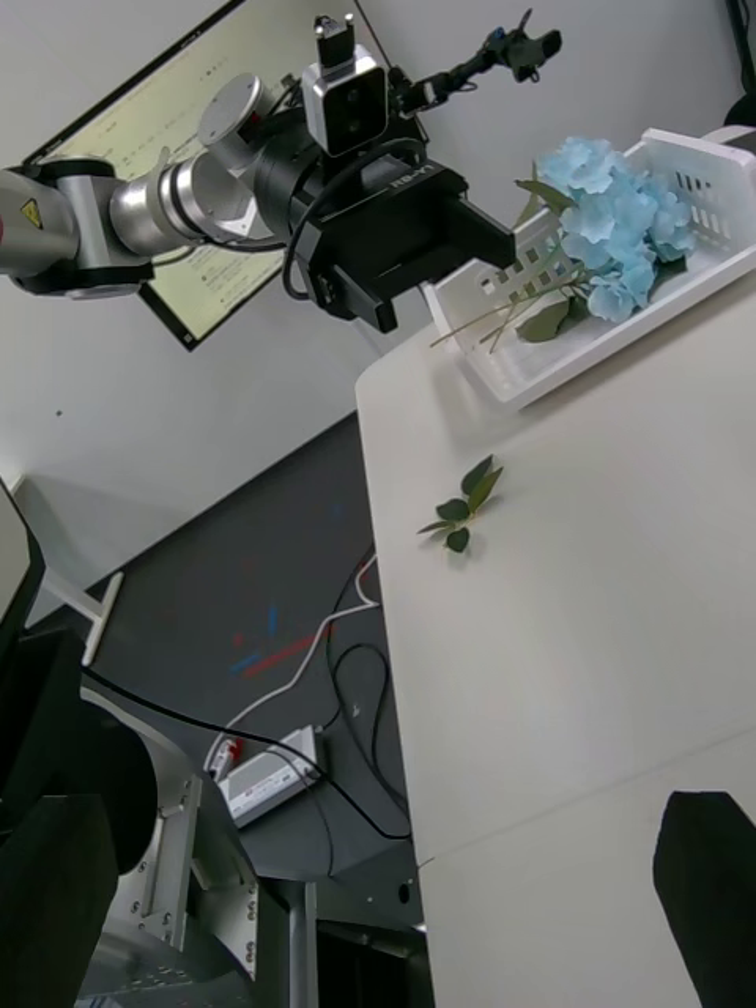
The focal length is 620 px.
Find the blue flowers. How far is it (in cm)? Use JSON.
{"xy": [618, 219], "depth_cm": 72.3}
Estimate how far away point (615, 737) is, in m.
0.447
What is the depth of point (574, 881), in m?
0.402
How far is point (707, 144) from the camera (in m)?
0.704
